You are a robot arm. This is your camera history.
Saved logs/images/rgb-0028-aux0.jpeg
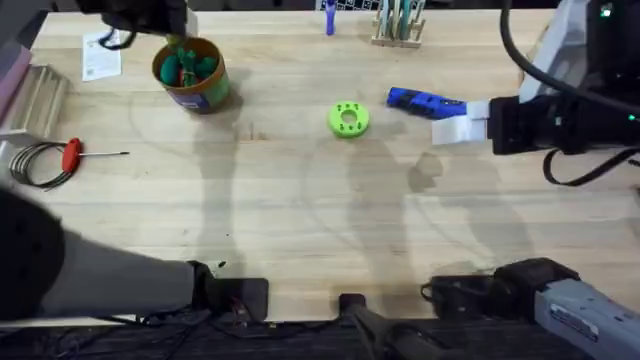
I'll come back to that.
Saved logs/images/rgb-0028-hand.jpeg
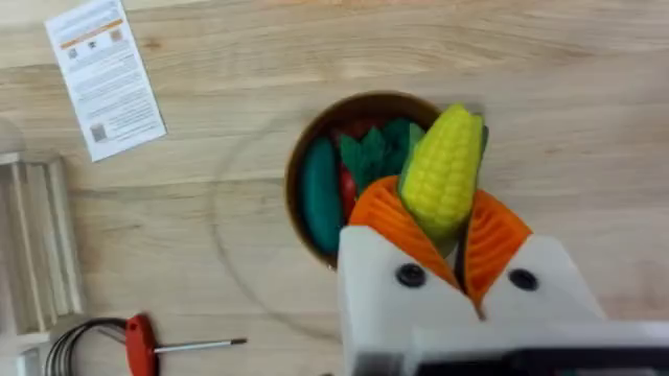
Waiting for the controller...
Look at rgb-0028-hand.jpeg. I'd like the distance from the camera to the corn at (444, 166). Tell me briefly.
The depth is 168mm.
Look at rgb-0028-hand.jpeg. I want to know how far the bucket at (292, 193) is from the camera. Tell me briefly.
302mm from the camera.
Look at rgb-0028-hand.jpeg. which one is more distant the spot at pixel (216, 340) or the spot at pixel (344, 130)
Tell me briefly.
the spot at pixel (216, 340)
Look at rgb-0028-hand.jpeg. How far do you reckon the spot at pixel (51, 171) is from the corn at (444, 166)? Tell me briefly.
Roughly 448mm in a straight line.
